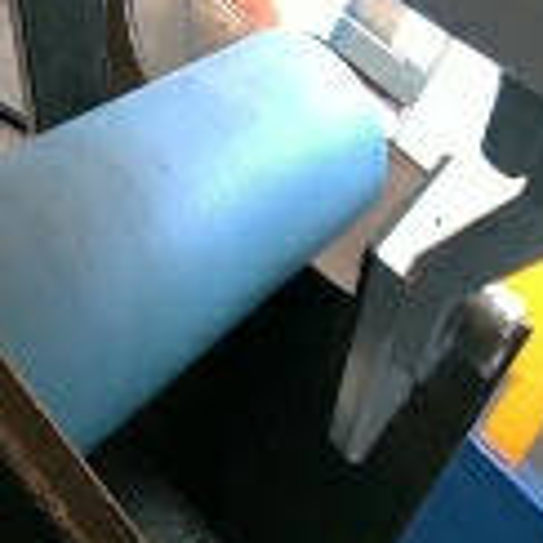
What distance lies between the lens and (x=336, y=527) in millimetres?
149

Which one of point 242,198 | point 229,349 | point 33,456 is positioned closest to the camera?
point 33,456

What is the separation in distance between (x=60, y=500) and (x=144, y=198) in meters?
0.062

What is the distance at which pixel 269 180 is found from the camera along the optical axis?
0.136 m

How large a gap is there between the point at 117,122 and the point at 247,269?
0.102 ft

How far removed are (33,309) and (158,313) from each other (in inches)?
0.89

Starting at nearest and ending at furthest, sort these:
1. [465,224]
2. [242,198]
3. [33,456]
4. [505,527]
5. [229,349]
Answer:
[33,456] < [465,224] < [242,198] < [229,349] < [505,527]

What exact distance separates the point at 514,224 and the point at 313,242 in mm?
51

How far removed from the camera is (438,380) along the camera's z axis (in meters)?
0.146

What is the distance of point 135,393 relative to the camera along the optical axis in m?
0.116

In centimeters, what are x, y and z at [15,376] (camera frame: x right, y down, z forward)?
(-2.5, 0.8, 6.6)

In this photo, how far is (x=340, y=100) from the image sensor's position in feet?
0.508

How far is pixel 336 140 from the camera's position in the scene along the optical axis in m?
0.150

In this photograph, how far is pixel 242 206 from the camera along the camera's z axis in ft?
0.428

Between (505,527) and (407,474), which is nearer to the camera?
(407,474)

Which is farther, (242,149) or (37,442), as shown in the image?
(242,149)

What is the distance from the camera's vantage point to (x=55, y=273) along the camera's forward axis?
104mm

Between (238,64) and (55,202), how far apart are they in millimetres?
53

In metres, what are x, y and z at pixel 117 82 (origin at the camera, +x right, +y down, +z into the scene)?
(-0.040, -0.036, 0.180)

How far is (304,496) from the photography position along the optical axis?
0.151 metres

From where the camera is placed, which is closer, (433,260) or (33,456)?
(33,456)

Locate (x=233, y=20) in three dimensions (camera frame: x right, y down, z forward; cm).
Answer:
(-3.8, -17.7, 68.2)
